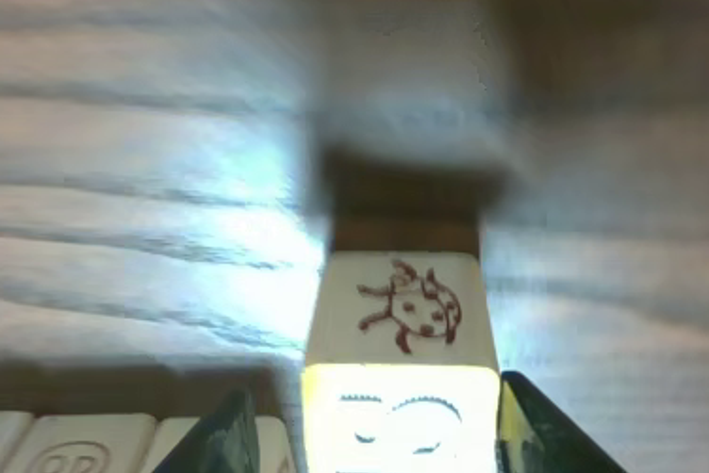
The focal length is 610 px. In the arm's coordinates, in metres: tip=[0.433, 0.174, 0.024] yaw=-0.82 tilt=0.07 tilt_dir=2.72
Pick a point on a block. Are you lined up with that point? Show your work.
Block: at (400, 377)
Where the gripper would land: (359, 420)
Error right in the picture ~ 0.006 m
Error up in the picture ~ 0.009 m
Picture right, in the arm's axes = (cos(yaw), sin(yaw)) = (cos(-0.82), sin(-0.82)) = (0.682, -0.731)
Picture up, in the arm's axes = (-sin(yaw), cos(yaw)) = (0.731, 0.682)
Move = error right * picture right + error up * picture up = 0.006 * (0.682, -0.731) + 0.009 * (0.731, 0.682) = (0.011, 0.002) m
Goal = tip + move = (0.433, 0.174) + (0.011, 0.002) = (0.444, 0.176) m
Length of the move = sqrt(0.011**2 + 0.002**2) = 0.011 m
Lined up (within 0.02 m)? 0.011 < 0.02, so yes
